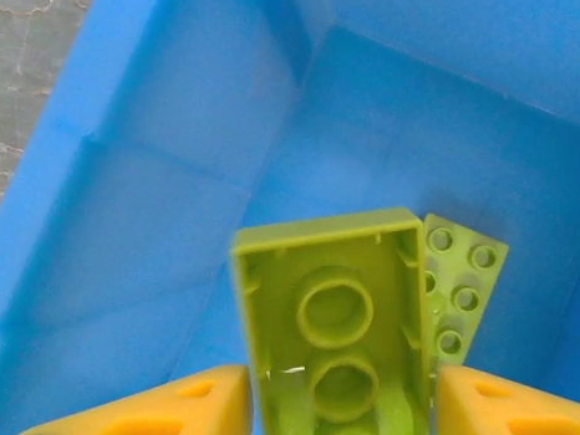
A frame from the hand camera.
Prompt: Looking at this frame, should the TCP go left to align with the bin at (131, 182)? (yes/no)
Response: Yes.

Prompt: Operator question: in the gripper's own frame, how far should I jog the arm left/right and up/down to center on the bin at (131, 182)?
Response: Left 4.4 cm, up 3.2 cm.

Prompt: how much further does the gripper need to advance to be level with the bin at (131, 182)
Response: About 2.4 cm.

